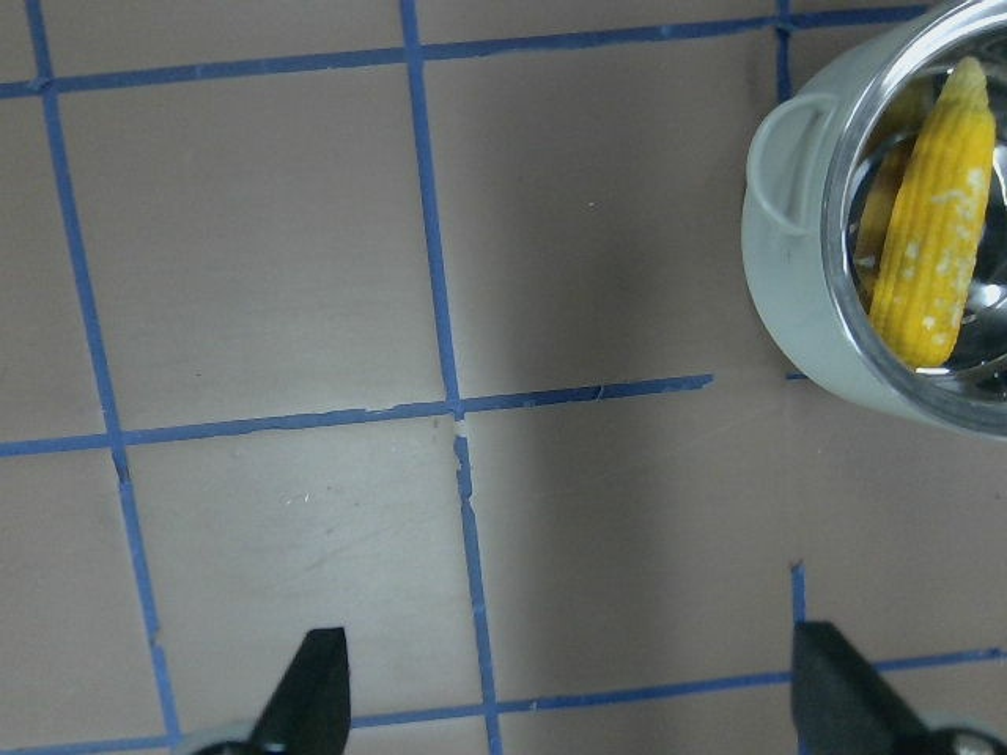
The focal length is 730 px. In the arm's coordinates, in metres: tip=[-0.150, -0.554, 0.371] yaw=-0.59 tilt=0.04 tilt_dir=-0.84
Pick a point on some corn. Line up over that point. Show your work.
Corn: at (938, 213)
Spot straight below the gripper: (507, 396)
Gap right in the picture ~ 0.250 m
Gap up in the picture ~ 0.115 m
Picture right, in the arm's axes = (cos(yaw), sin(yaw)) = (cos(-0.59), sin(-0.59)) = (0.831, -0.556)
Picture up, in the arm's axes = (-sin(yaw), cos(yaw)) = (0.556, 0.831)
Move = gap right * picture right + gap up * picture up = 0.250 * (0.831, -0.556) + 0.115 * (0.556, 0.831) = (0.272, -0.043) m
Target = tip + move = (-0.150, -0.554) + (0.272, -0.043) = (0.122, -0.597) m
Length of the move = sqrt(0.272**2 + (-0.043)**2) = 0.275 m
Lined up before moving (within 0.02 m)? 0.275 >= 0.02, so no
